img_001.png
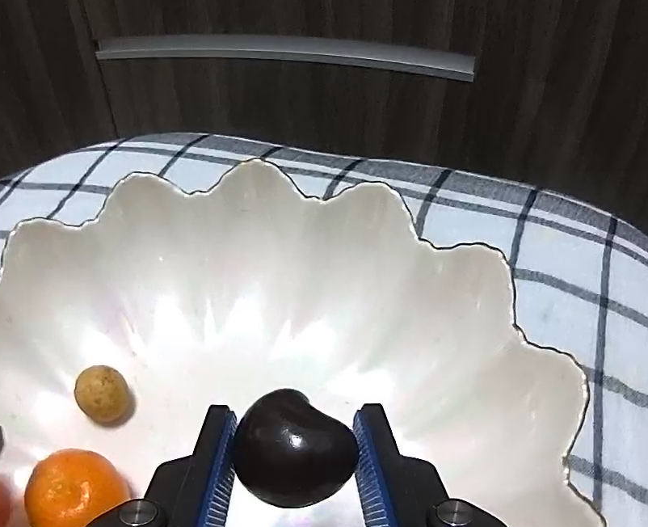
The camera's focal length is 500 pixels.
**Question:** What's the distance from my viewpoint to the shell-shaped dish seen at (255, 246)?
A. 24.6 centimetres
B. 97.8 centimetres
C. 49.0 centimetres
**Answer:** A. 24.6 centimetres

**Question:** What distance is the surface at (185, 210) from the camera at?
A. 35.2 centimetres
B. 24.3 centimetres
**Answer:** B. 24.3 centimetres

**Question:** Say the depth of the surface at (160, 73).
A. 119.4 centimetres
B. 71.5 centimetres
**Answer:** B. 71.5 centimetres

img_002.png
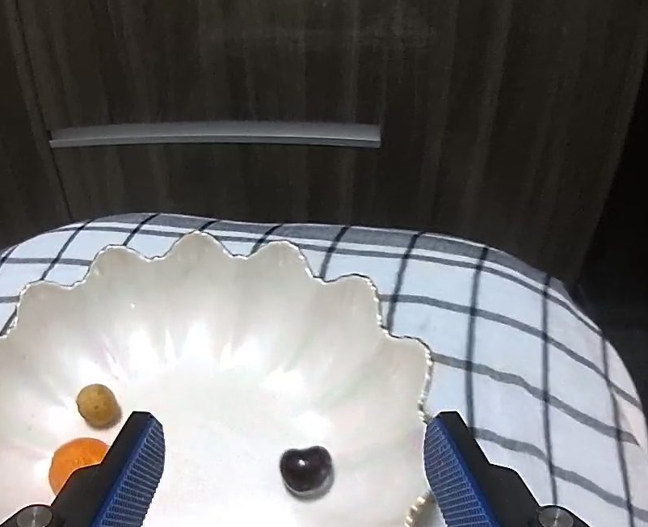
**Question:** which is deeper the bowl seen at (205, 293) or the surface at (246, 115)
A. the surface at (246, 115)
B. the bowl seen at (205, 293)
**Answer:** A. the surface at (246, 115)

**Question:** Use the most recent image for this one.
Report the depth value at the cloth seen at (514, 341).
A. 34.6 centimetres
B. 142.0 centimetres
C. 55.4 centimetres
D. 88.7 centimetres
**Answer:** A. 34.6 centimetres

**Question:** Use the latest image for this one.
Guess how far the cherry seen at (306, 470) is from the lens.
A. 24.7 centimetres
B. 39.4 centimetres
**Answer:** A. 24.7 centimetres

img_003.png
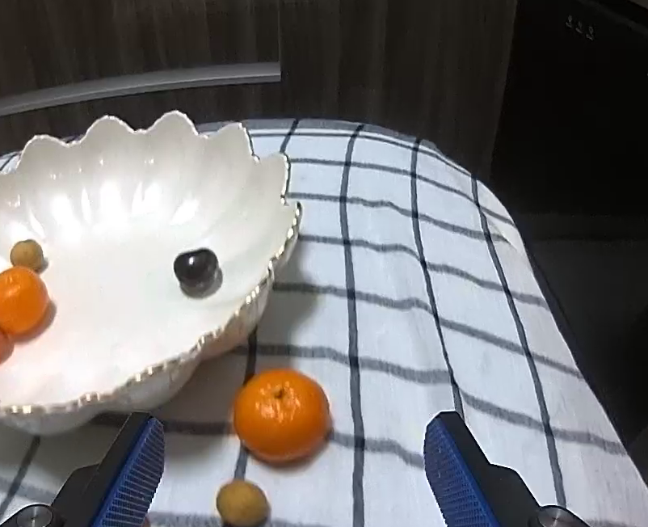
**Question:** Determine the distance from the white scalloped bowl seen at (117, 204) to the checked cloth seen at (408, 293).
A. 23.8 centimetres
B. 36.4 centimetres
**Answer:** A. 23.8 centimetres

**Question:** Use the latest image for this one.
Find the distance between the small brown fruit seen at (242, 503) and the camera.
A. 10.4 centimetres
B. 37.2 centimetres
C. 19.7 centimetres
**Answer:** C. 19.7 centimetres

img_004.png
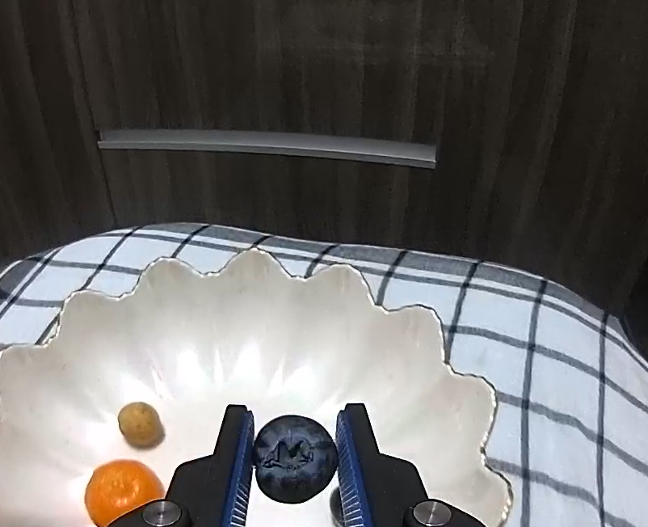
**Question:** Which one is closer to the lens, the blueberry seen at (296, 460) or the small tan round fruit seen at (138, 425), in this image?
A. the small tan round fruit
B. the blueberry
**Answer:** B. the blueberry

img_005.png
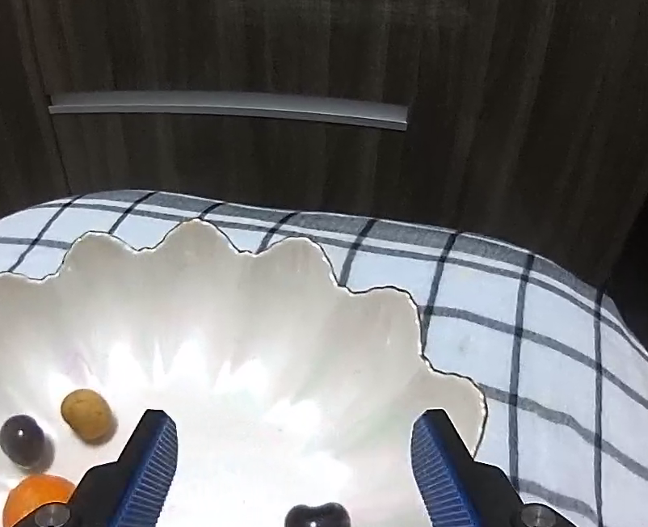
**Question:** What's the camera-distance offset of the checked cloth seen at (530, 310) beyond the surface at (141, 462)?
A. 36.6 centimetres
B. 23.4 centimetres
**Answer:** B. 23.4 centimetres

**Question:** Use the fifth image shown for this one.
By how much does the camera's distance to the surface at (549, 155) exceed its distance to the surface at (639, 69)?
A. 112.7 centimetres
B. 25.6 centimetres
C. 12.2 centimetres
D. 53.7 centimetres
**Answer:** C. 12.2 centimetres

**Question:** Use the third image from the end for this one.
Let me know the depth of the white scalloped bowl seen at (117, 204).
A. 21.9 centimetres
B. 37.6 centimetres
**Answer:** B. 37.6 centimetres

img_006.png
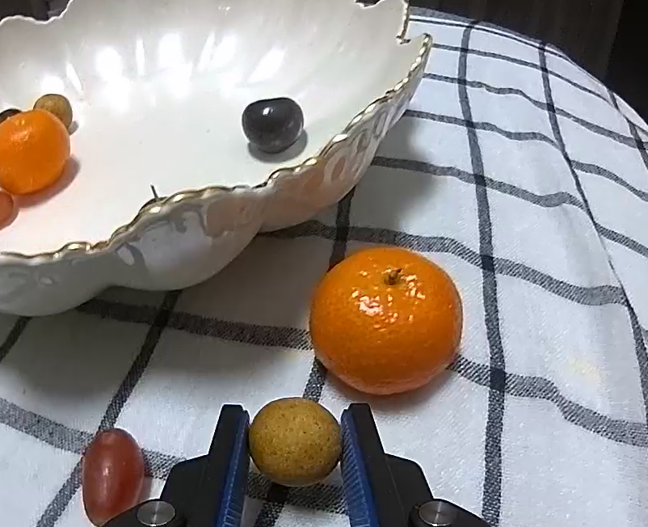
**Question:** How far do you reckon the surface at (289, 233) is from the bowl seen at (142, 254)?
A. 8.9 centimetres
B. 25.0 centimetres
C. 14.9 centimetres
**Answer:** A. 8.9 centimetres

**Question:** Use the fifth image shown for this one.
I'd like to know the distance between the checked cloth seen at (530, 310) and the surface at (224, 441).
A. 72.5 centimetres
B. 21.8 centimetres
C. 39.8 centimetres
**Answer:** B. 21.8 centimetres

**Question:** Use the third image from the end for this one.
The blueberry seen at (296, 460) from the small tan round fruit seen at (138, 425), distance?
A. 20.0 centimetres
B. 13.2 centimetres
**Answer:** A. 20.0 centimetres

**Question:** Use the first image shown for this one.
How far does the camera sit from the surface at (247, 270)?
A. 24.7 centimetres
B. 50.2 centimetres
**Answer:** A. 24.7 centimetres

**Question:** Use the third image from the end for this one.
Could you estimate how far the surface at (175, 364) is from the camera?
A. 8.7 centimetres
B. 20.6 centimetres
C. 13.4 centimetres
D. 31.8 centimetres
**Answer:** D. 31.8 centimetres

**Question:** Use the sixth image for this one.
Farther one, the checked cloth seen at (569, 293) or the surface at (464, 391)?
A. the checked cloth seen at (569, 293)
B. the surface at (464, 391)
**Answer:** A. the checked cloth seen at (569, 293)

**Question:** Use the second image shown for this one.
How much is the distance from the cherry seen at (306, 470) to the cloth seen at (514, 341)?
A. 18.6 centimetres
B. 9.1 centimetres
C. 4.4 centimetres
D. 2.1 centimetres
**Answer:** A. 18.6 centimetres

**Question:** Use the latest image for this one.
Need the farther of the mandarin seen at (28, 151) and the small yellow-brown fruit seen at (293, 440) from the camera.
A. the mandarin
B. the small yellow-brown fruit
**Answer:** A. the mandarin

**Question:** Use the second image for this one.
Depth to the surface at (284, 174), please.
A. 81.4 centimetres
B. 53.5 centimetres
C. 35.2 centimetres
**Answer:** A. 81.4 centimetres

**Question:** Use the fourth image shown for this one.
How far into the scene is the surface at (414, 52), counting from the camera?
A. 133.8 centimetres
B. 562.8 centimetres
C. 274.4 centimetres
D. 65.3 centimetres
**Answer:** D. 65.3 centimetres

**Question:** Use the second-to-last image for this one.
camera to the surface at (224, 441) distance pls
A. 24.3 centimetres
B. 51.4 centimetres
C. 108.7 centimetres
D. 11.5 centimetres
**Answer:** A. 24.3 centimetres

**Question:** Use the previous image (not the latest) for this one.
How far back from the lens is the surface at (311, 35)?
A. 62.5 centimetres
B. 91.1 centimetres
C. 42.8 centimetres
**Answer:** A. 62.5 centimetres

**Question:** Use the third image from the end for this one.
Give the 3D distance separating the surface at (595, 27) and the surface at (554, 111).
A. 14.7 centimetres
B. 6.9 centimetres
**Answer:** A. 14.7 centimetres

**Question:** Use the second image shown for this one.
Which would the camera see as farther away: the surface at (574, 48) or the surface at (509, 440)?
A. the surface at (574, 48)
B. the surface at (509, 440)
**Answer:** A. the surface at (574, 48)

